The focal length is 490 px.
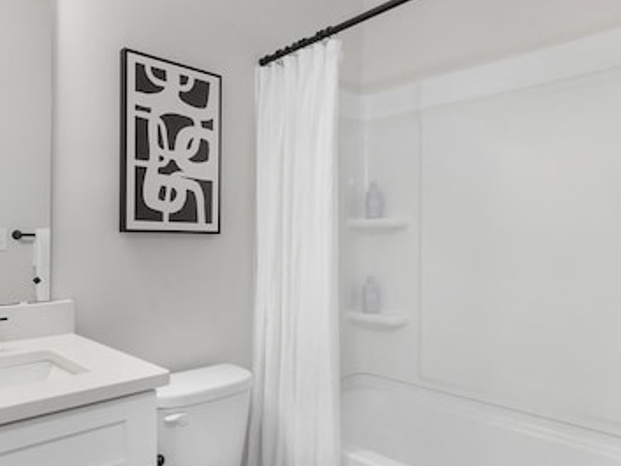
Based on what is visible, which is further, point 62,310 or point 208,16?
point 208,16

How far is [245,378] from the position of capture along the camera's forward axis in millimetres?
1670

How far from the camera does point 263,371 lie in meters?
1.91

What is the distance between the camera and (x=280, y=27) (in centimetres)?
215

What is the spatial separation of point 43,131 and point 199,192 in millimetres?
598

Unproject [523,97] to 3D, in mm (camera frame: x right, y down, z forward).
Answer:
(827, -541, 2144)

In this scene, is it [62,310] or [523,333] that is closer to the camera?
[62,310]

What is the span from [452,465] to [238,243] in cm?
132

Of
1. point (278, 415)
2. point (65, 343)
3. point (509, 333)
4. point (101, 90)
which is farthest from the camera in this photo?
point (509, 333)

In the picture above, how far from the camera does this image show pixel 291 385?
180cm

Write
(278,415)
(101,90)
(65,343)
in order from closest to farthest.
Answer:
(65,343), (101,90), (278,415)

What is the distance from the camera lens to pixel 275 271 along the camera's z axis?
190cm

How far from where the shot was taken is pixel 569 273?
2023mm

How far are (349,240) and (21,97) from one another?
1.68 m

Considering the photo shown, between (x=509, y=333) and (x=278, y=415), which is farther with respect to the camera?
(x=509, y=333)

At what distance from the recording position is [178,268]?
1769mm

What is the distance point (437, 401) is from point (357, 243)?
0.83 meters

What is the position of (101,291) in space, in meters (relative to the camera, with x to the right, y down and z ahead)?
(-0.70, 0.19, 1.53)

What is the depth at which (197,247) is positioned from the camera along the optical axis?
72.3 inches

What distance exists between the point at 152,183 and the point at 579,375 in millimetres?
1713

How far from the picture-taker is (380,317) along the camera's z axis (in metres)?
2.46

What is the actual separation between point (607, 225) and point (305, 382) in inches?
48.0

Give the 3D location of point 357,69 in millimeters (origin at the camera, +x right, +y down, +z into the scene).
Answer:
(219, -837, 2601)
